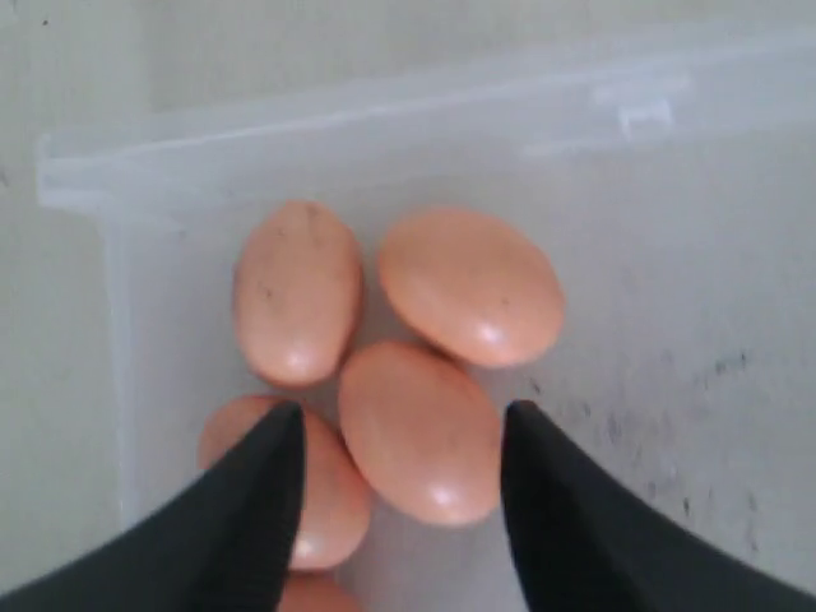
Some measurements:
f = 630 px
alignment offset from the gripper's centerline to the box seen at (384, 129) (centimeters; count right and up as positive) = -0.6, 4.4
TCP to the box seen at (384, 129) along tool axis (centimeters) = 12.1
